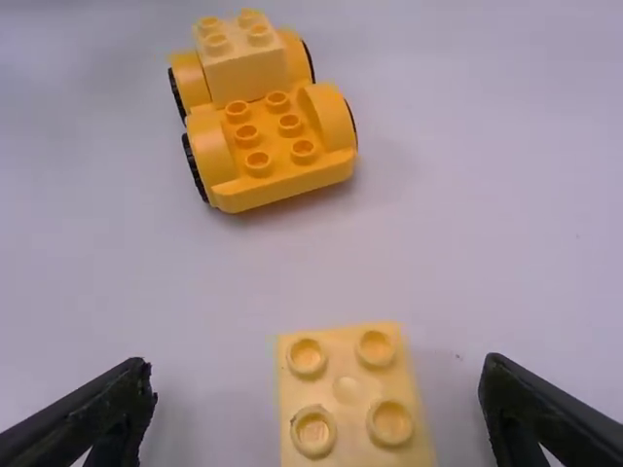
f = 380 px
In image coordinates where y increases downward, which object has the bigger y value: the loose pale yellow block @ (348, 390) or the wheeled yellow chassis?
1. the loose pale yellow block
2. the wheeled yellow chassis
1. the loose pale yellow block
To touch the wheeled yellow chassis, would the camera have to travel farther than the loose pale yellow block @ (348, 390) is from it?
1. no
2. yes
2. yes
